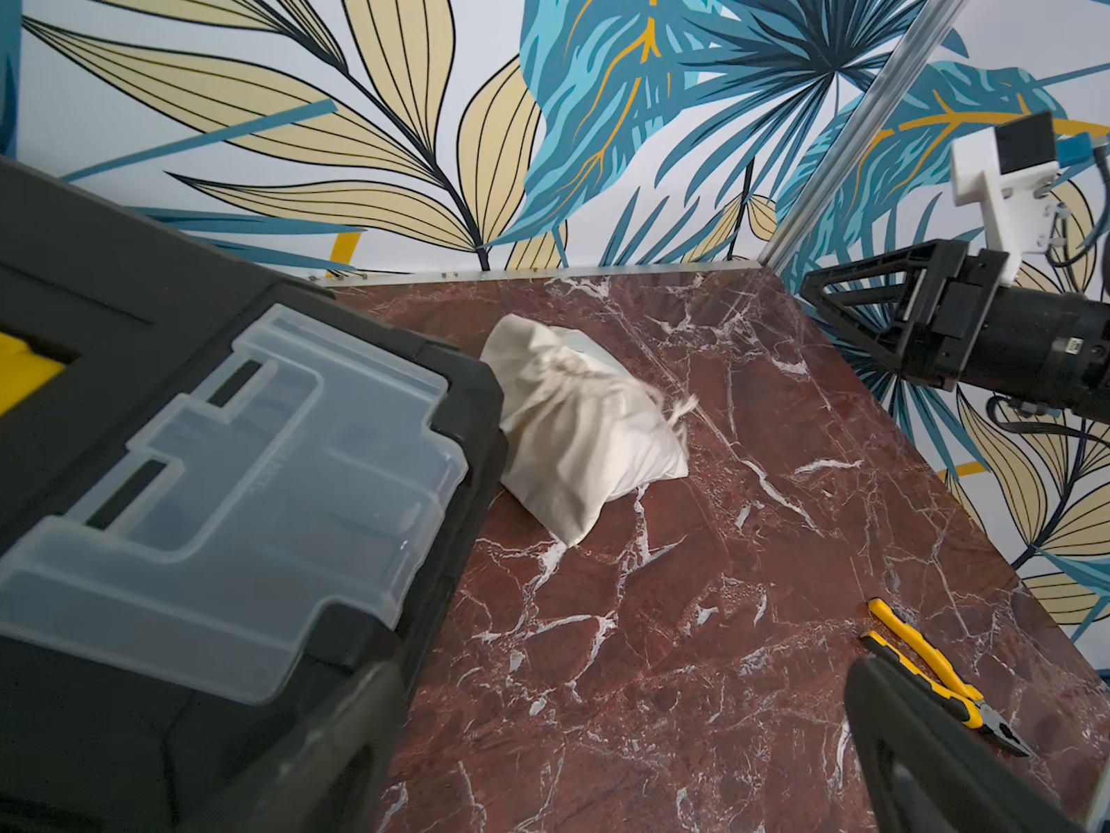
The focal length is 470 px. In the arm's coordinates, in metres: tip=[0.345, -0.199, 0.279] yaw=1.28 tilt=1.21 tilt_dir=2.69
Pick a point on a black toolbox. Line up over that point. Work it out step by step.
Black toolbox: at (93, 744)
Spot straight below the gripper: (452, 787)
Error right in the image ≈ -0.112 m
Error up in the image ≈ -0.005 m (as if seen from straight overhead; perspective puts the point's pixel above the landing spot)
Image right, in the arm's axes = (cos(yaw), sin(yaw)) = (cos(1.28), sin(1.28)) = (0.287, 0.958)
Image up, in the arm's axes = (-sin(yaw), cos(yaw)) = (-0.958, 0.287)
Move = error right · image right + error up · image up = -0.112 · (0.287, 0.958) + (-0.005) · (-0.958, 0.287) = (-0.027, -0.109) m
New position = tip + move = (0.345, -0.199) + (-0.027, -0.109) = (0.318, -0.308) m
Length of the move = √((-0.027)² + (-0.109)²) = 0.112 m
Lined up before the move (within 0.02 m)? 0.112 ≥ 0.02, so no
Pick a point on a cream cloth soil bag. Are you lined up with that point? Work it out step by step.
Cream cloth soil bag: at (592, 438)
Spot straight below the gripper: (452, 787)
Error right in the image ≈ 0.046 m
Error up in the image ≈ 0.193 m
Image right, in the arm's axes = (cos(yaw), sin(yaw)) = (cos(1.28), sin(1.28)) = (0.287, 0.958)
Image up, in the arm's axes = (-sin(yaw), cos(yaw)) = (-0.958, 0.287)
Move = error right · image right + error up · image up = 0.046 · (0.287, 0.958) + 0.193 · (-0.958, 0.287) = (-0.172, 0.099) m
New position = tip + move = (0.345, -0.199) + (-0.172, 0.099) = (0.173, -0.100) m
Length of the move = √((-0.172)² + 0.099²) = 0.198 m
Lined up (within 0.02 m)? 0.198 ≥ 0.02, so no
